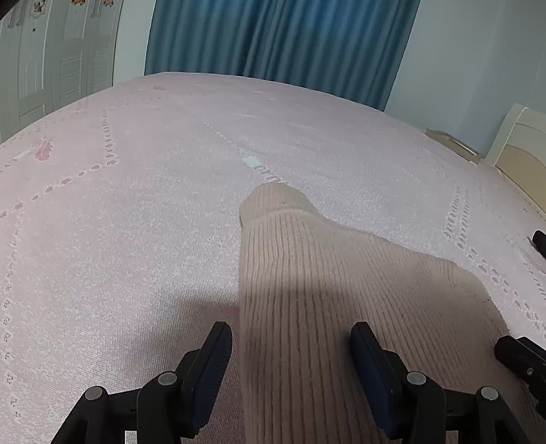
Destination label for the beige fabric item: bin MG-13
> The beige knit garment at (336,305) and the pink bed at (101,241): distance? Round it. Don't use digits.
Twenty centimetres
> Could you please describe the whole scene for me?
A beige piece of fabric is hanging or being held up in front of a bed with a pale pink cover. Black gripper fingers are visible along the bottom of the view. Behind the bed there are blue-grey curtains and a pale panelled cabinet or door.
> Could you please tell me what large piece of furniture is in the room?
A bed with a pink cover
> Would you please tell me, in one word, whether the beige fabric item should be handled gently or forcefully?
Gently
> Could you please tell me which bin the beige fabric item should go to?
Bin MG-13
